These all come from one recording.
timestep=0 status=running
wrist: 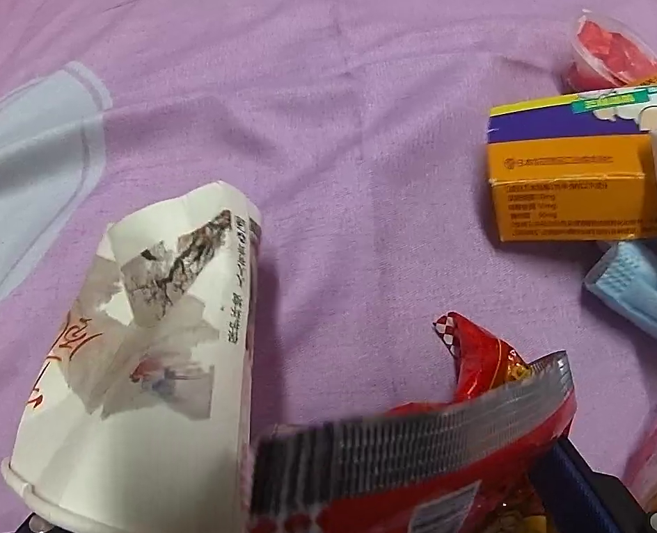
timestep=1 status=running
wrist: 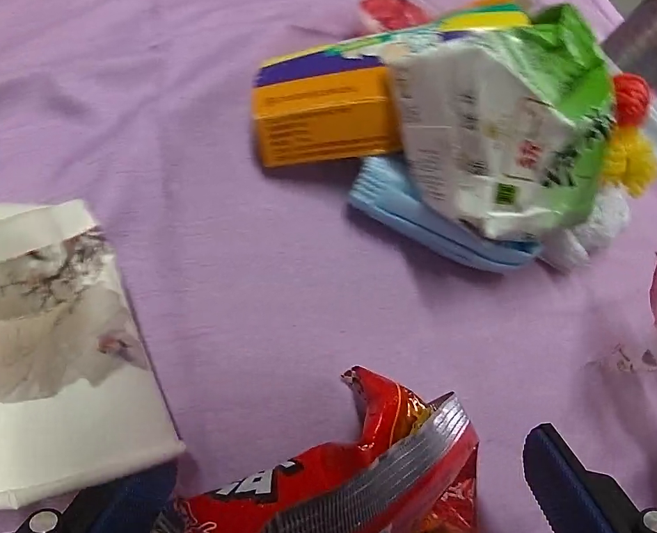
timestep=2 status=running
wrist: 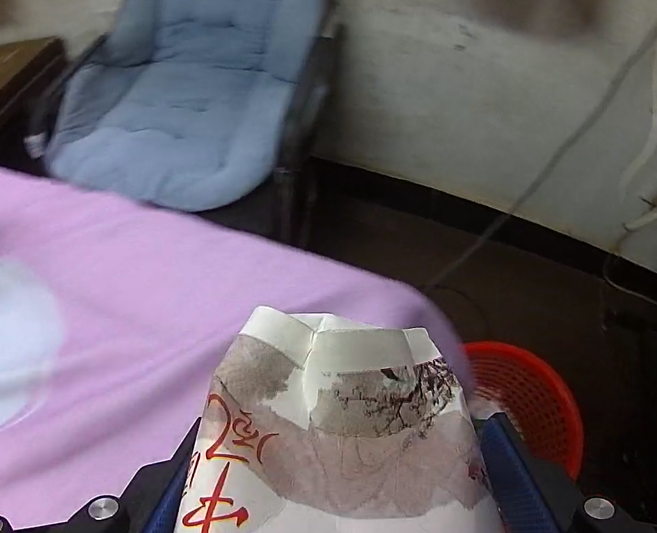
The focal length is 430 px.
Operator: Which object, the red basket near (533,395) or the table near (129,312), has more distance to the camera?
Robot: The red basket
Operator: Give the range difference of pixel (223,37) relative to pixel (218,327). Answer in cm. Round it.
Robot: 56 cm
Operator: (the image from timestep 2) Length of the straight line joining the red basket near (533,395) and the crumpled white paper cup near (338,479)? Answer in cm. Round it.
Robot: 44 cm
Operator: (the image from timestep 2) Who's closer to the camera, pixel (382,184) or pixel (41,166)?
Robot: Pixel (41,166)
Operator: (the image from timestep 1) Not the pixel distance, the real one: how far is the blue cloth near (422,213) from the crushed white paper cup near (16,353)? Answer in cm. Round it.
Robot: 13 cm
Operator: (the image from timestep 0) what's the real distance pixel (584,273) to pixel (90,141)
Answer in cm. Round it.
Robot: 20 cm
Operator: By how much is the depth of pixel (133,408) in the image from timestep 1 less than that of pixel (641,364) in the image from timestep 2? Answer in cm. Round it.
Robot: 89 cm
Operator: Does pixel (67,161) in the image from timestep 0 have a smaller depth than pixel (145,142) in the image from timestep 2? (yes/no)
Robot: Yes
